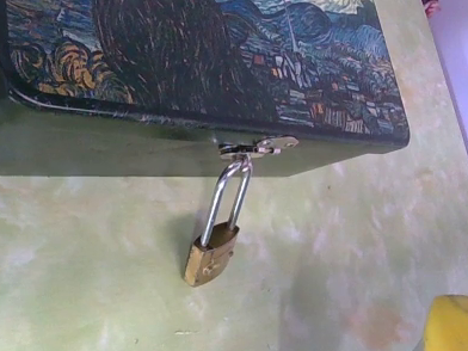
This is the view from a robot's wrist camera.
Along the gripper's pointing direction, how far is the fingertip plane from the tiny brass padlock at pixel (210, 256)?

10.5 cm

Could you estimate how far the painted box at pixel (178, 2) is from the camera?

17.0 cm

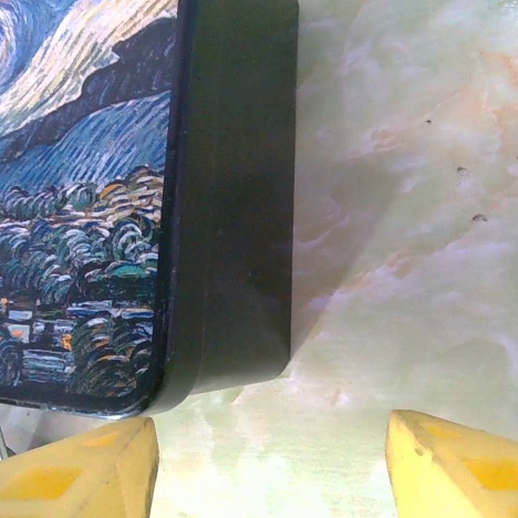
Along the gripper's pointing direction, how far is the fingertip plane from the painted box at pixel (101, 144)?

4.0 cm

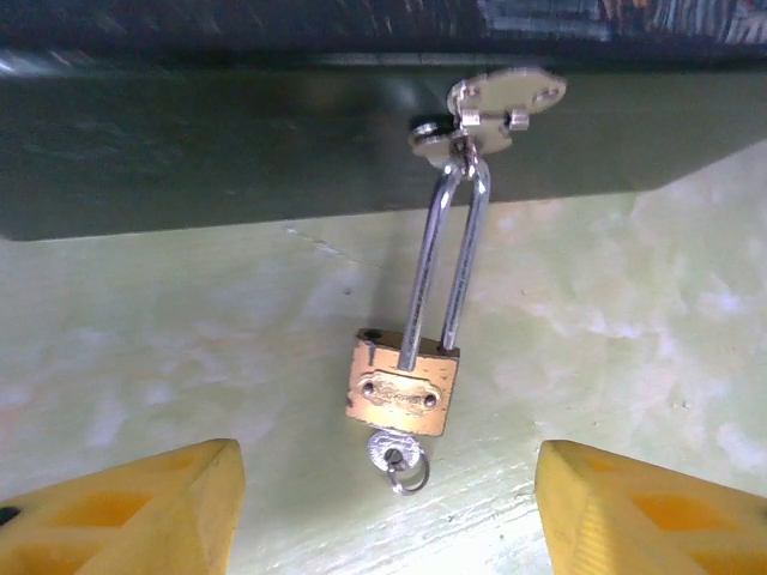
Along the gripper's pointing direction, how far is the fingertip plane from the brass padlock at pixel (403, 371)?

3.4 cm

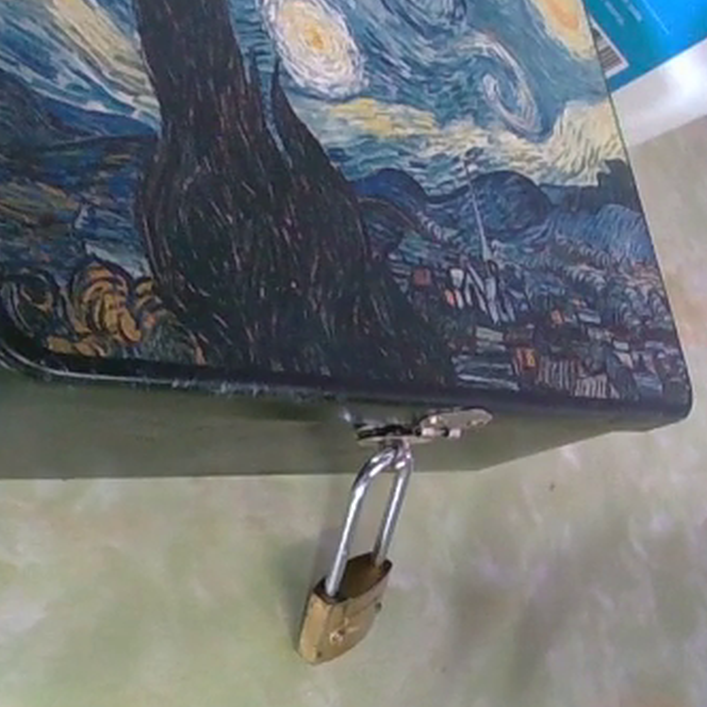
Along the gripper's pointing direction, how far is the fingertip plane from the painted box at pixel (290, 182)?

11.2 cm

